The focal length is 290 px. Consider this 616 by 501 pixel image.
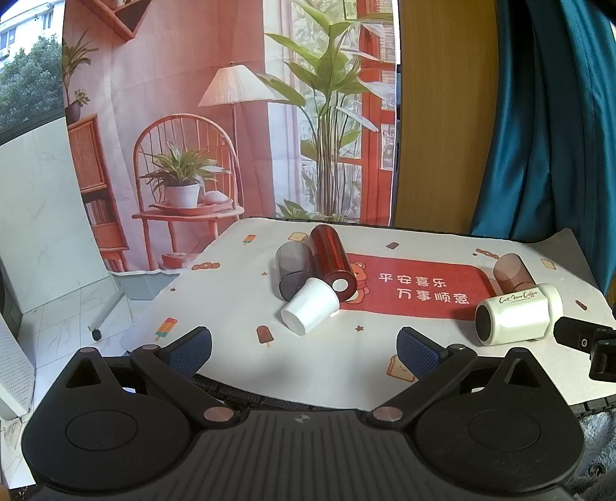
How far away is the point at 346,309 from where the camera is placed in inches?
17.73

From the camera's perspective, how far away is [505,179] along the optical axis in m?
0.545

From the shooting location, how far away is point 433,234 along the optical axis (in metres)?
0.668

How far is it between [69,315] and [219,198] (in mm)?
1076

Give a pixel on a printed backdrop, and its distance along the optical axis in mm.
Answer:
(231, 116), 774 mm

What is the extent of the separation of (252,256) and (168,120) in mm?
578

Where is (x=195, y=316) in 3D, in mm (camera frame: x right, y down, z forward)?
(-176, 90, 440)

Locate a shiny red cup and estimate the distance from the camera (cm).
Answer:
(332, 262), 47.4 cm

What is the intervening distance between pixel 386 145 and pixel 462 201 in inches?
11.18

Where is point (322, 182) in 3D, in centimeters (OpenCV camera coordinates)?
(5.9, -24.6, 87.7)

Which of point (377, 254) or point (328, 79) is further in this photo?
point (328, 79)

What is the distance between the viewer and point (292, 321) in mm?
399

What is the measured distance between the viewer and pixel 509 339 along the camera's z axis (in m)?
0.326

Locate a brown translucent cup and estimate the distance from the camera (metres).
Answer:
[512,273], 0.427 metres

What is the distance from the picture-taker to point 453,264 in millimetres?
549

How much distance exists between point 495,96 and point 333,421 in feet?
2.466

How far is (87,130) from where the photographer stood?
0.759m

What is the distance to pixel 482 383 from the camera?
8.1 cm

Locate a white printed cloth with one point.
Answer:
(231, 301)

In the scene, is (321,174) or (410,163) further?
(321,174)

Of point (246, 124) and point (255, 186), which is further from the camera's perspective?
point (255, 186)

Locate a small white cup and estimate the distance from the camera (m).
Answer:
(310, 310), 0.392 m

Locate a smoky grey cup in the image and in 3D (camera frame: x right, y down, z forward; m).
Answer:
[295,270], at (-0.014, 0.015, 0.450)
